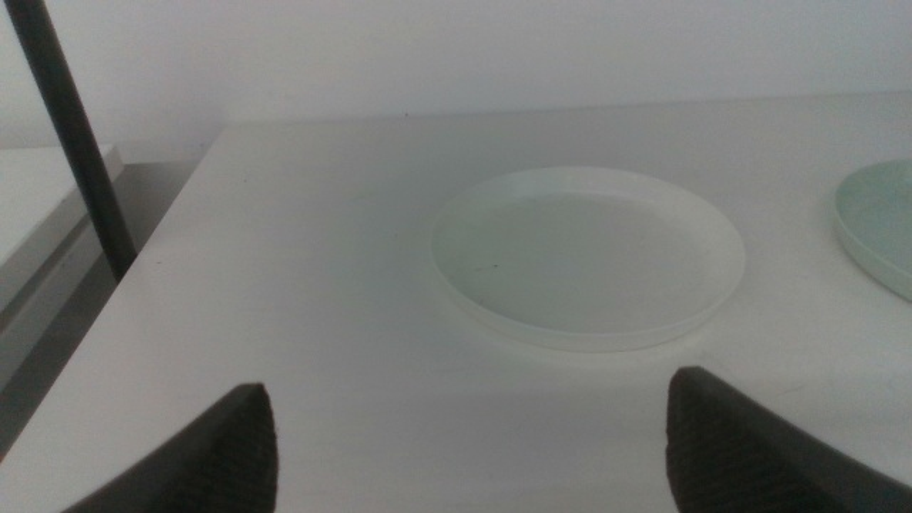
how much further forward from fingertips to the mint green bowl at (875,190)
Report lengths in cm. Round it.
That'd be 33 cm.
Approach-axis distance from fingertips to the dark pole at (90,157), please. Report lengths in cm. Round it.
I'd say 31 cm.
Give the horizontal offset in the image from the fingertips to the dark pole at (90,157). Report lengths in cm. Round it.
I'd say 24 cm to the left.
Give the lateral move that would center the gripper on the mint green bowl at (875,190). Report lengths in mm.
289 mm to the right.
